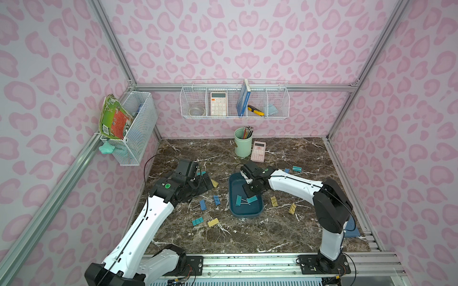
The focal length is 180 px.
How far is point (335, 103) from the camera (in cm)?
107.0
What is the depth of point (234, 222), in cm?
86.5
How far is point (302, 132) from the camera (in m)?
1.253
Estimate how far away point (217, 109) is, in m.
0.968
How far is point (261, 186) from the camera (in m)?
0.662
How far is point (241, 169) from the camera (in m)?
0.760
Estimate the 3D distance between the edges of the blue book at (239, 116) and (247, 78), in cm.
18.9
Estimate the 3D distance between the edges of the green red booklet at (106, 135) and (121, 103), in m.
0.167
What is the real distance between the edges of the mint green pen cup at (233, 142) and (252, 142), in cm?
10.6
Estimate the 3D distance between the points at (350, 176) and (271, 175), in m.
0.709
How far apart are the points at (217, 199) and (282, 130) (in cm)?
65.2
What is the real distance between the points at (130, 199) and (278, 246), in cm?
79.0
